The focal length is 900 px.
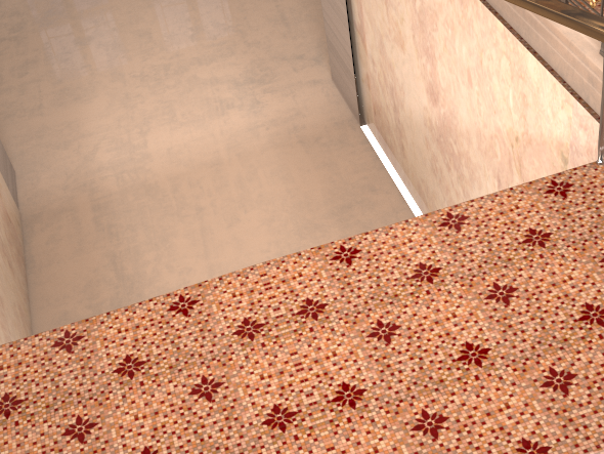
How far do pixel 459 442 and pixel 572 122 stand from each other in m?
2.40

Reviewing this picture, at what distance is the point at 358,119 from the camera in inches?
403

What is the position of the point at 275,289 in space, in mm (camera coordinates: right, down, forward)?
(-125, 300, 4308)

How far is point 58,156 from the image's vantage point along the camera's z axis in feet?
35.1

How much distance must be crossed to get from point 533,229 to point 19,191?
7.34 meters

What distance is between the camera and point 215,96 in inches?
439

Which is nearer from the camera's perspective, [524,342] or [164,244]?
[524,342]

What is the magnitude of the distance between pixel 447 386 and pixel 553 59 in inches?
95.0

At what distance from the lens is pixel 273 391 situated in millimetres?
3849

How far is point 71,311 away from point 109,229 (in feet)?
3.85

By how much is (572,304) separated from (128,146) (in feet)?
24.7

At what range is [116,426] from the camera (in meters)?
3.83

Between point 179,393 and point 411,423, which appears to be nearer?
point 411,423

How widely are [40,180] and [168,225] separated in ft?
6.29

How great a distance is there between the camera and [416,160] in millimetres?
8690

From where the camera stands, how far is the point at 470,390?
371 cm

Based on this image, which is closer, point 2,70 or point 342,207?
point 342,207

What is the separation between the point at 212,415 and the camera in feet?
12.5

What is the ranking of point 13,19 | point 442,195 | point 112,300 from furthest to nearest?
point 13,19, point 112,300, point 442,195

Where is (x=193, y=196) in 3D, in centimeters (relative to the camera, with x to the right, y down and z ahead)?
(-117, -33, 976)

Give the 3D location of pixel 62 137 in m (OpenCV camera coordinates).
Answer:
(-2.89, -1.07, 10.97)

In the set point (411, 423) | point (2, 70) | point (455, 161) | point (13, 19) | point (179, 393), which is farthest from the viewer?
point (13, 19)

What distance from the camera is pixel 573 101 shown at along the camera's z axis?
16.8 feet
